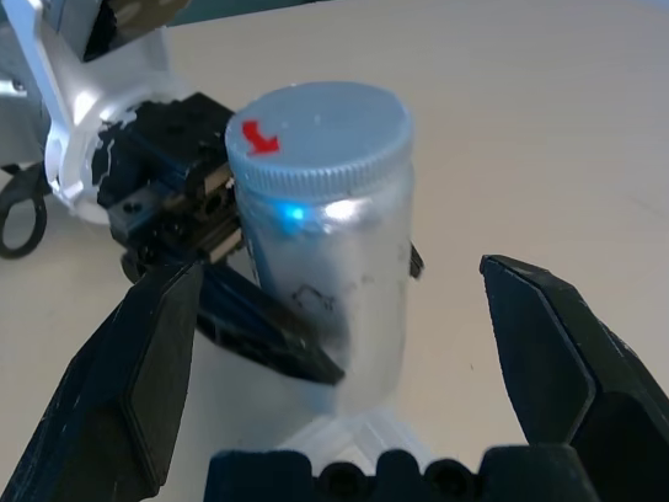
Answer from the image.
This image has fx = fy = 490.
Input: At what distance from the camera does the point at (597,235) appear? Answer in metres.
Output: 0.386
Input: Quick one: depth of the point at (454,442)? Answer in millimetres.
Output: 260
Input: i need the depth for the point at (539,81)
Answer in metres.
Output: 0.574
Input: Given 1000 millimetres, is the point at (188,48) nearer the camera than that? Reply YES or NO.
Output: YES
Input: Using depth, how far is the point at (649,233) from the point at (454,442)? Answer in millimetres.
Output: 255
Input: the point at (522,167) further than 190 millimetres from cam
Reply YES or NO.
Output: YES
